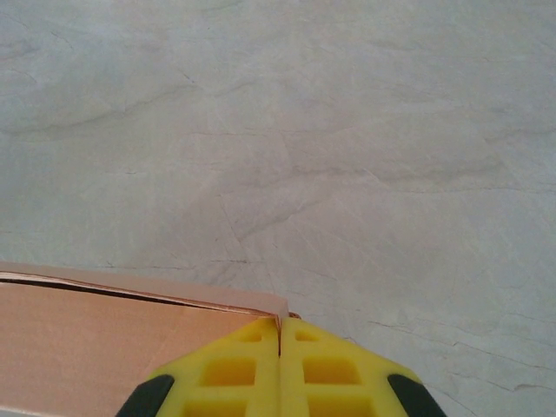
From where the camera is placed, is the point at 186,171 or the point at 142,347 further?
the point at 186,171

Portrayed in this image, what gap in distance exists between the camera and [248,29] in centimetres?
35.5

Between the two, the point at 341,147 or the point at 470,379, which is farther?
the point at 341,147

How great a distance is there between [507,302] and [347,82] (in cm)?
21.1

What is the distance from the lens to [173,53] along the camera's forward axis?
348 mm

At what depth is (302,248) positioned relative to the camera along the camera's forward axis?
234 mm

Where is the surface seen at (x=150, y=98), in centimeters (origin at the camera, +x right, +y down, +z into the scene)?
(-11.6, -10.5, 32.0)

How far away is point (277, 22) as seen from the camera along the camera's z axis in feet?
1.17

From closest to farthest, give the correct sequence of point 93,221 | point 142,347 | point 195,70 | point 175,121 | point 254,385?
1. point 254,385
2. point 142,347
3. point 93,221
4. point 175,121
5. point 195,70

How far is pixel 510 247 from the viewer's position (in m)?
0.22

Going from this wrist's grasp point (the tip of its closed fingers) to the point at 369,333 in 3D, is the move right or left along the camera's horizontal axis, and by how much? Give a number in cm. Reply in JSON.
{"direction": "right", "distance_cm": 5.6}

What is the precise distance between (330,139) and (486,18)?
0.691ft

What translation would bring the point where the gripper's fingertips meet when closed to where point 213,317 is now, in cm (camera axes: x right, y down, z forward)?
(-2.1, -0.1, 1.5)

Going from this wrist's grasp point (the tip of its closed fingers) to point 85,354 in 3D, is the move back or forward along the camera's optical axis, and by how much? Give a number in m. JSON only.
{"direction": "forward", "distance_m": 0.021}

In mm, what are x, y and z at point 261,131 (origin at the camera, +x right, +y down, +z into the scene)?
(-10, -66, 287)

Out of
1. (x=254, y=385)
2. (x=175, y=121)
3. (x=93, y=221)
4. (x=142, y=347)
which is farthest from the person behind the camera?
(x=175, y=121)

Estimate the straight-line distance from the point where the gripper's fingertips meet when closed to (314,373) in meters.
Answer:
0.02

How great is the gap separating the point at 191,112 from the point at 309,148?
114 mm

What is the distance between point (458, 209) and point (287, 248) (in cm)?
12.2

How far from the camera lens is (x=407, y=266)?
22.2 cm

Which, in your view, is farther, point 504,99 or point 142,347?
point 504,99

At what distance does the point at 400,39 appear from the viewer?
325 millimetres

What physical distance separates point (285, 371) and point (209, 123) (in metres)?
0.26

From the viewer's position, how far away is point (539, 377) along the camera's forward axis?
0.609 ft

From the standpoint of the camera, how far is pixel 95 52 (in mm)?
363

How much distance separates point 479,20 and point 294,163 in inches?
9.52

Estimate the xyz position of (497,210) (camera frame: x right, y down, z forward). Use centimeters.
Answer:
(15.4, 0.1, 23.4)
